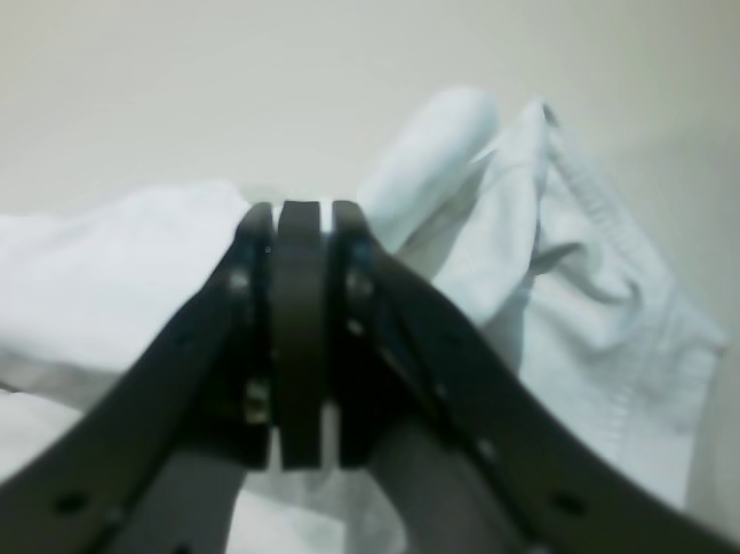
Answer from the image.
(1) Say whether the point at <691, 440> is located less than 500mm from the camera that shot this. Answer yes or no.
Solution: yes
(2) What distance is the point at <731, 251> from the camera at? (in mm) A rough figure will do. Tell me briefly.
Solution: Roughly 244mm from the viewpoint.
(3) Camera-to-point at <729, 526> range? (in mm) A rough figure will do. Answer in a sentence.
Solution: I'd say 219mm.
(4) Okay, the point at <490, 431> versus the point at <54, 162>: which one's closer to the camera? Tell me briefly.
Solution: the point at <490, 431>
